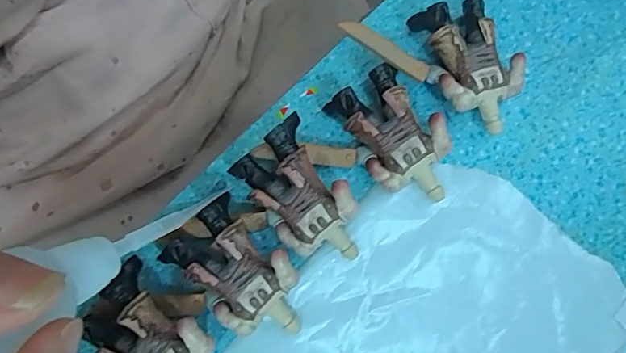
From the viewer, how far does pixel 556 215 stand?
0.208 meters

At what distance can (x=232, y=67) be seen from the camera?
0.354 m

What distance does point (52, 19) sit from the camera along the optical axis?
27.9cm

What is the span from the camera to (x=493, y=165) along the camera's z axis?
0.213 metres

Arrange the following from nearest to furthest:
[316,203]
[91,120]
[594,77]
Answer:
[316,203]
[594,77]
[91,120]

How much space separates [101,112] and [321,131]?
0.168 meters

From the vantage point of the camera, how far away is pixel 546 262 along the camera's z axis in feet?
0.665

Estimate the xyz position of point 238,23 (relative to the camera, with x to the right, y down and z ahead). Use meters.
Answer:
(-0.055, -0.113, 0.360)

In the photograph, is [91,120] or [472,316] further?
[91,120]

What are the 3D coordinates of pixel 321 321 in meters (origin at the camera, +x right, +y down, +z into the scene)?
(0.004, 0.059, 0.201)

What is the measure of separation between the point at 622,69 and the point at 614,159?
4.3 cm

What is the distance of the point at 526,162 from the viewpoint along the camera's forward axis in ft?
0.696

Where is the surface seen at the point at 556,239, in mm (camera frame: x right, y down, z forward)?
(103, 27, 205)

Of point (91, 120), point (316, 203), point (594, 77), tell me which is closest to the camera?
point (316, 203)

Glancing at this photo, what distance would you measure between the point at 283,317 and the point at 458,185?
0.304ft

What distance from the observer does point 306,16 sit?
39.0 cm

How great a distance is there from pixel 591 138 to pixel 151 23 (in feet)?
0.864

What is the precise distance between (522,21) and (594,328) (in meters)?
0.140

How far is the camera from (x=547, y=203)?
0.687ft

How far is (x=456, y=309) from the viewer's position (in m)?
0.201

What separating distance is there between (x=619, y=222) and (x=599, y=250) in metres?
0.016

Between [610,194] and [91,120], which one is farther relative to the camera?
[91,120]

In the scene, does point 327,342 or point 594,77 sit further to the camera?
point 594,77
